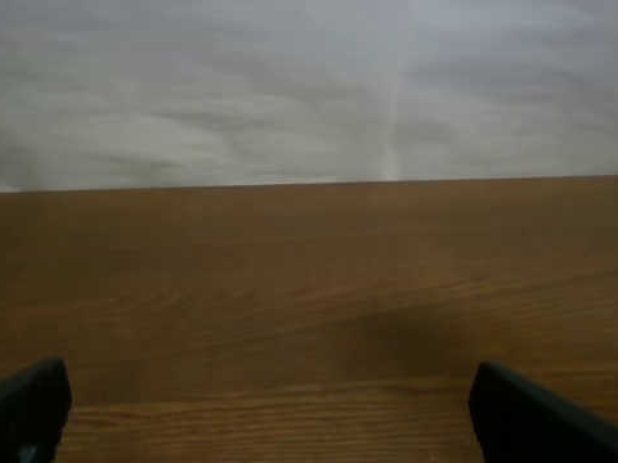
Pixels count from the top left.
(1) Estimate how far from the lens the spot at (21,347) is.
Solution: 31.6 cm
(2) Estimate depth: the spot at (564,332).
Solution: 39.2 cm
(3) What's the distance from my viewpoint to the spot at (451,26)?
Solution: 58.5 cm
(4) Tell me how far it is between the spot at (21,347) and the spot at (92,387).
Solution: 8.3 cm
